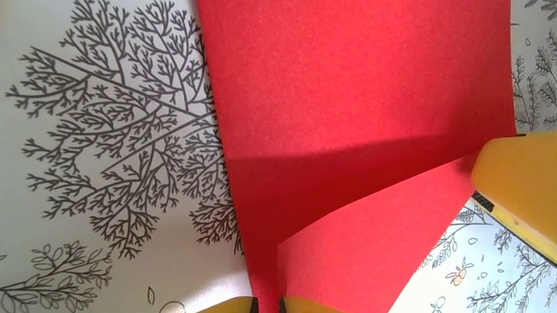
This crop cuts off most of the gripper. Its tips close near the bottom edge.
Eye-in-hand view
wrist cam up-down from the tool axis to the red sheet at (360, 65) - Up 5.4 centimeters.
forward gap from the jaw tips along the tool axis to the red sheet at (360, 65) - 4.6 centimeters.
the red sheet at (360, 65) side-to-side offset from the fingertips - Right 2.8 centimeters.
